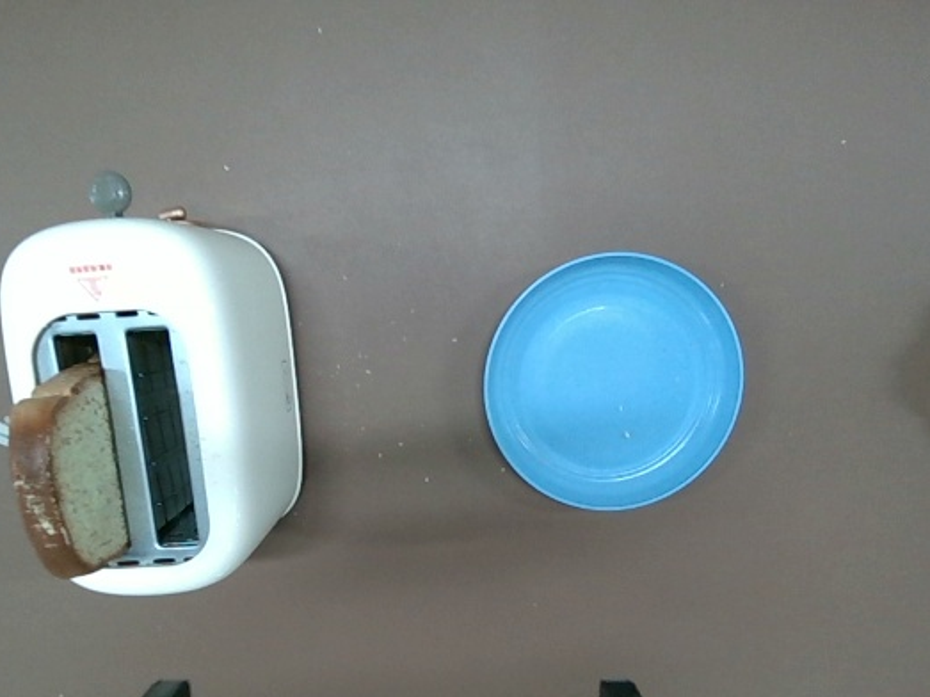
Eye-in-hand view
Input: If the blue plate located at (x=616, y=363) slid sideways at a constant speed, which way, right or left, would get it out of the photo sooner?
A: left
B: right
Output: B: right
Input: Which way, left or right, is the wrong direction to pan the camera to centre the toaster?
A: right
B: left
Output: A: right
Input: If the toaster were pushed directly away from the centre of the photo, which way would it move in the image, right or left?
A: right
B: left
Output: B: left
